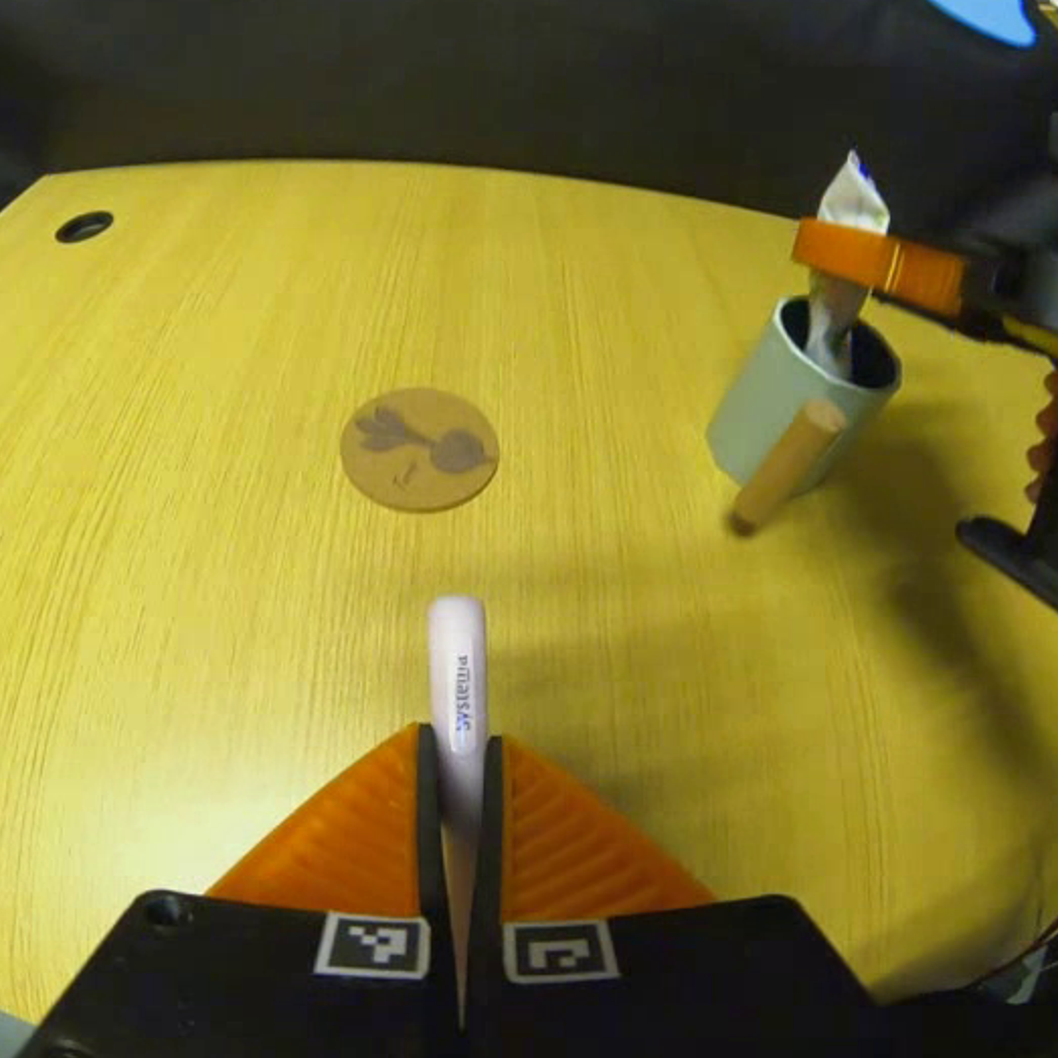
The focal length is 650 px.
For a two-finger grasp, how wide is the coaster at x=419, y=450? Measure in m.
0.081 metres
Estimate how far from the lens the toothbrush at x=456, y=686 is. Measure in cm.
14.2 centimetres
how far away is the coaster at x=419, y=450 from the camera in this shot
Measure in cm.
32.3 centimetres
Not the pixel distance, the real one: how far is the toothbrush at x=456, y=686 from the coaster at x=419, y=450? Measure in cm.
19.6 centimetres
